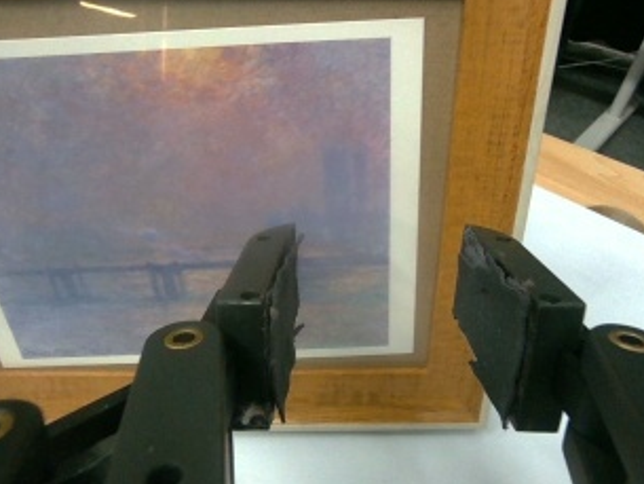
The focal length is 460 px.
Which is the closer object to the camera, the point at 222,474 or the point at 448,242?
the point at 222,474

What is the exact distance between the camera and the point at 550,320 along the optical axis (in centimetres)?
7.1

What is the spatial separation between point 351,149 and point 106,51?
0.07 m

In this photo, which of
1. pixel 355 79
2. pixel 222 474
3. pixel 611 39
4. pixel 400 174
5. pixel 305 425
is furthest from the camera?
pixel 611 39

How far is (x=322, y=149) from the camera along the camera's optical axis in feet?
0.42

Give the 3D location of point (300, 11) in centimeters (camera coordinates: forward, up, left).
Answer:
(11.2, 5.6, 0.5)

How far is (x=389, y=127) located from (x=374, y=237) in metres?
0.04

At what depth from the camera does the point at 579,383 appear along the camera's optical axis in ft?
0.22

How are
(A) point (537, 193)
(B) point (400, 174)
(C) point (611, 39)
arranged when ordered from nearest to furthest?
(B) point (400, 174), (A) point (537, 193), (C) point (611, 39)

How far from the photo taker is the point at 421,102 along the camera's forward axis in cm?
13.9

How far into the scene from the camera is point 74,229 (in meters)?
0.13

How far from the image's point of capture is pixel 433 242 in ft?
0.49

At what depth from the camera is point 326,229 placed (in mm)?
143

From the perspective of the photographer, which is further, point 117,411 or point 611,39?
point 611,39

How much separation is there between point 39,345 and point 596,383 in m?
0.17

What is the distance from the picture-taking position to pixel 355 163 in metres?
0.14

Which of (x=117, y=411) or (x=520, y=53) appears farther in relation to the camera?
(x=520, y=53)

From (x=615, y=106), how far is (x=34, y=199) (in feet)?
5.69

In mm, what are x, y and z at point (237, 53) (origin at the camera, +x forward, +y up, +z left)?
(127, 52, 23)

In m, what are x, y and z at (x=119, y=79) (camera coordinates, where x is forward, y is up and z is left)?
(0.128, 0.045, 0.056)

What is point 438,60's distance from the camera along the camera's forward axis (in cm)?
13.5

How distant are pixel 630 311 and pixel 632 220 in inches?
4.26

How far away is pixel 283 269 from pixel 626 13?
2099 mm
